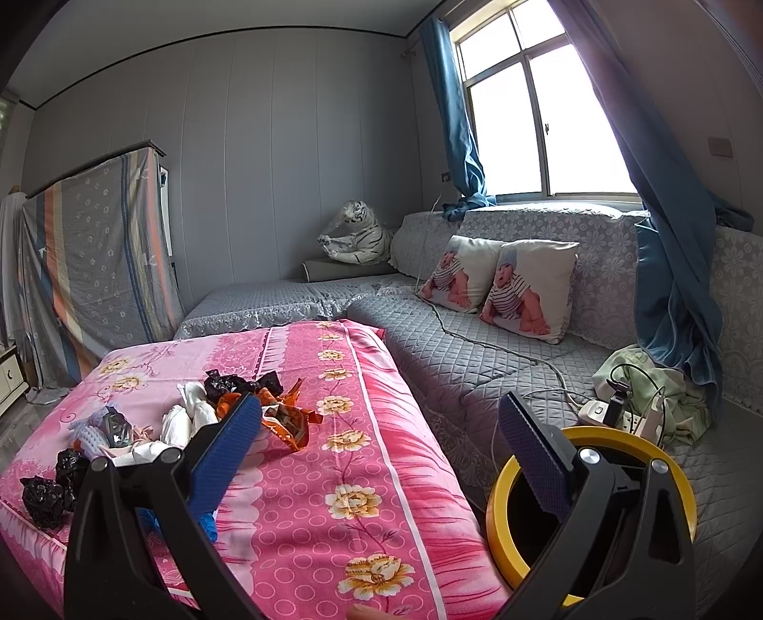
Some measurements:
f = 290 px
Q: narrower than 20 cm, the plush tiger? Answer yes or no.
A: no
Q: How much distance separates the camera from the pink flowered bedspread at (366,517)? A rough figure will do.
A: 20 cm
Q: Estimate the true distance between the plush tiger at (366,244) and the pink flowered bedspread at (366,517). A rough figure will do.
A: 218 cm
